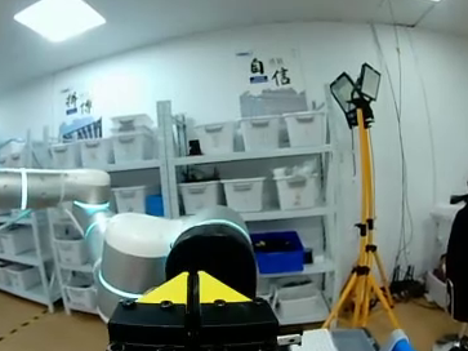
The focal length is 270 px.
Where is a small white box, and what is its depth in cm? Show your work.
Pixel: (199, 196)
Opposite edges: (184, 199), (221, 194)
Span in the image = sqrt((221 - 184)**2 + (199 - 194)**2) = 37 px
Actual span ~ 26.5 cm
Depth = focal length * actual span / span in the image = 270 * 26.5 / 37 = 193.4 cm
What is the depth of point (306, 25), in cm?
216.1
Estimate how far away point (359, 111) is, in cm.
146.7
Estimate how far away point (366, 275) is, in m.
1.433
